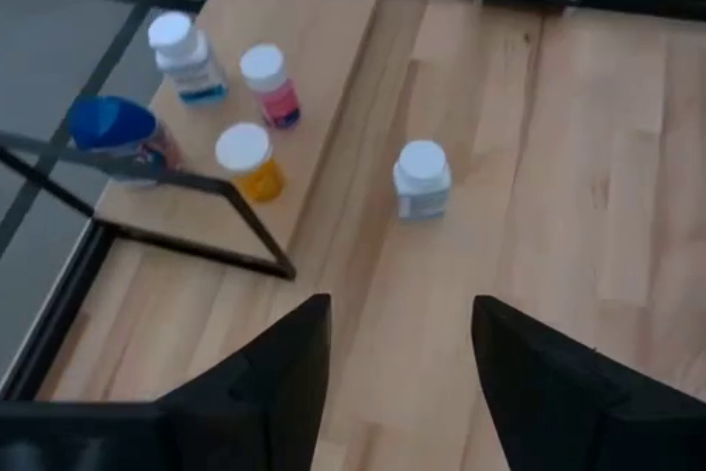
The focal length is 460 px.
If this image were displayed mirrored, would the white bottle seen at (185, 54) show up on the left or right half?
Right

If the white bottle seen at (185, 54) were pushed directly toward the centre of the photo, which way would it move in the image, left or right?
Right

